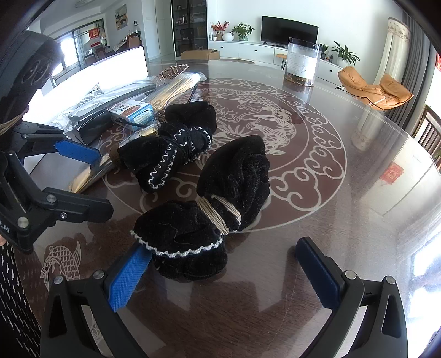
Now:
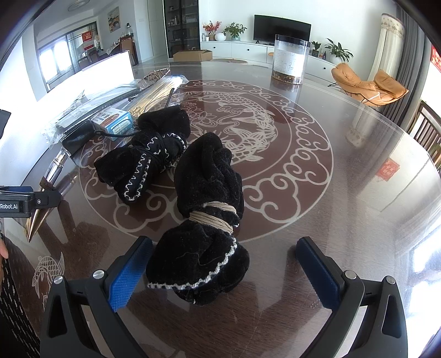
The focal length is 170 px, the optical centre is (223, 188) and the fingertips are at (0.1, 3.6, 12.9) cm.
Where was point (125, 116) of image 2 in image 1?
[147, 108]
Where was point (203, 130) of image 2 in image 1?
[227, 124]
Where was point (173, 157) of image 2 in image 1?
[198, 150]
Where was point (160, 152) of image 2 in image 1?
[186, 145]
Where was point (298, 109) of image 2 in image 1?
[312, 109]
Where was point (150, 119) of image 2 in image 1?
[178, 111]
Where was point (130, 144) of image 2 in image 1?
[156, 134]
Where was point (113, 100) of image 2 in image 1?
[130, 94]
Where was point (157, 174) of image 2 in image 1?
[181, 166]
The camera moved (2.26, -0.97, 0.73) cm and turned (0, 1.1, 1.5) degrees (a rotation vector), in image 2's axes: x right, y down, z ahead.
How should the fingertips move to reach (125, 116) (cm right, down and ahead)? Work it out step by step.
Match in image 1: (147, 108)
Lens distortion: too large to triangulate
Estimated depth ≈ 18.9 cm
Right of the camera ≈ -13.4 cm
Down from the camera ≈ -9.9 cm
Offset = (right, down, depth) - fingertips = (-13.4, -9.9, 18.9) - (0.1, 3.6, 12.9) = (-13.5, -13.5, 6.0) cm
Would closing now pinch that exact spot? no
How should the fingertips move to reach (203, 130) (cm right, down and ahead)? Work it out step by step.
Match in image 1: (227, 124)
Lens distortion: small
Corrected for the turn = (227, 124) rotated by (0, -1.1, -1.5) degrees = (222, 124)
Shift in x = 222 - 203 = 19 px
Pixels from centre = 222 - 223 = -1 px
Depth = (focal length × move right - pixels from centre × move ahead) / shift = (170 × 2.26 - (-1) × 0.73) / 19 = (384.2 - (-0.73)) / 19 = 384.93 / 19 = 20.3 cm
Right of the camera ≈ -2.5 cm
Down from the camera ≈ -7.3 cm
Offset = (right, down, depth) - fingertips = (-2.5, -7.3, 20.3) - (0.1, 3.6, 12.9) = (-2.6, -10.9, 7.4) cm
Would closing now pinch that exact spot? no
